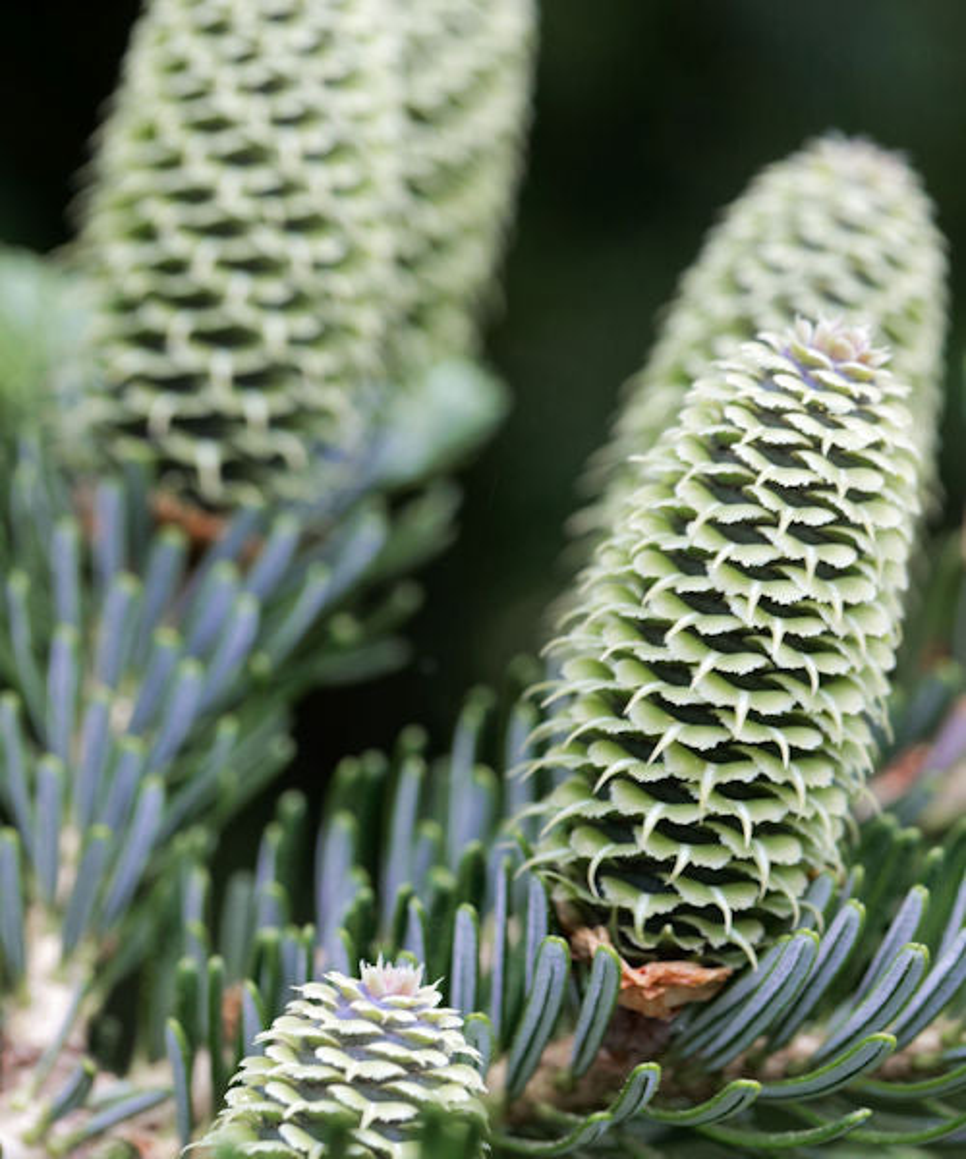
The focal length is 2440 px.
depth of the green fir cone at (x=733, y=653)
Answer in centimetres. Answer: 19.3cm.
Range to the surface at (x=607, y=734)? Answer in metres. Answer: Around 0.198m.
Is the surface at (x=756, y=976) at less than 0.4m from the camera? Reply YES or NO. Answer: YES.
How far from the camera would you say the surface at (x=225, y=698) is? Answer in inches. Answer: 9.8in from the camera.
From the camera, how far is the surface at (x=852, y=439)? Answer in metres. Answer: It's about 0.193m away.
